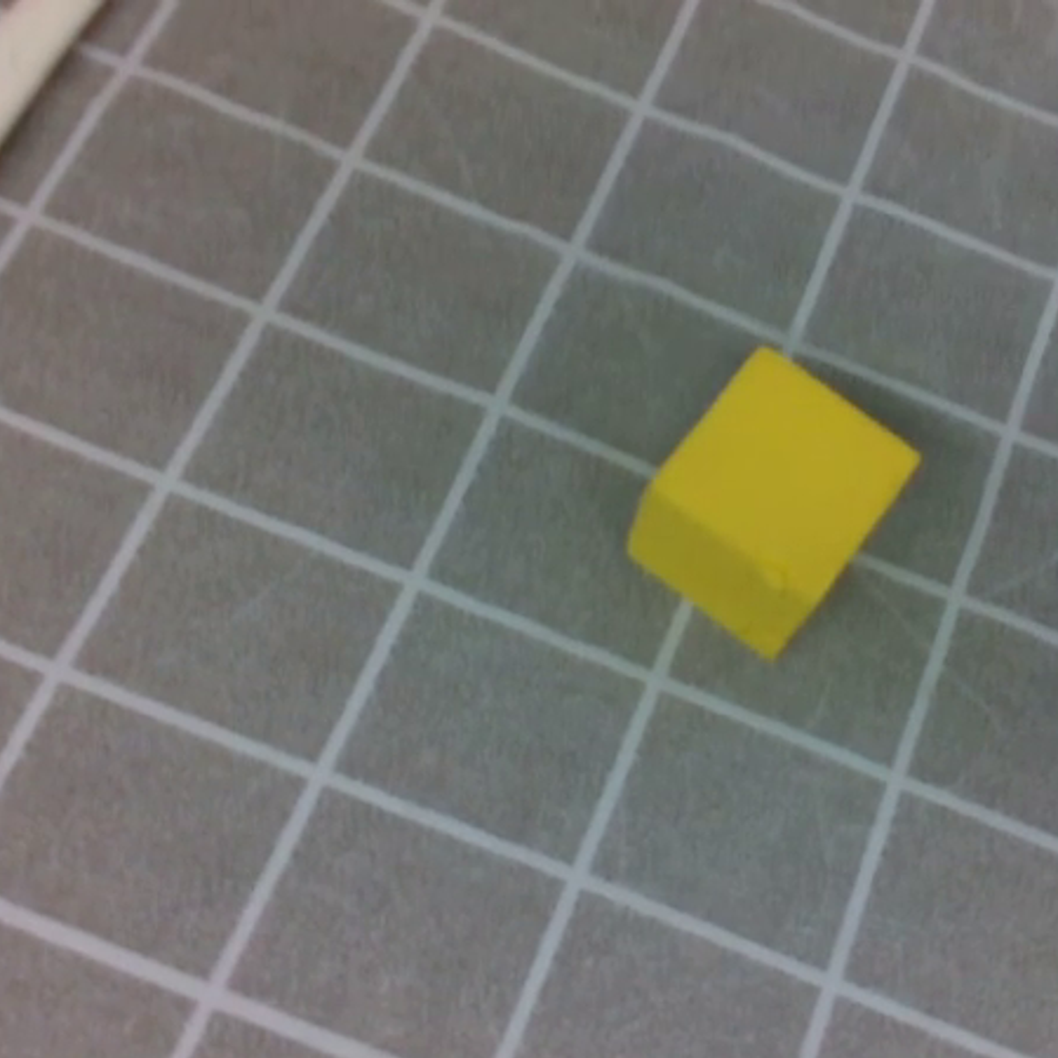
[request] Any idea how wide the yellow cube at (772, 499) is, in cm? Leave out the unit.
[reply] 3.4
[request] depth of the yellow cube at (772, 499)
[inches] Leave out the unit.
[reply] 9.2
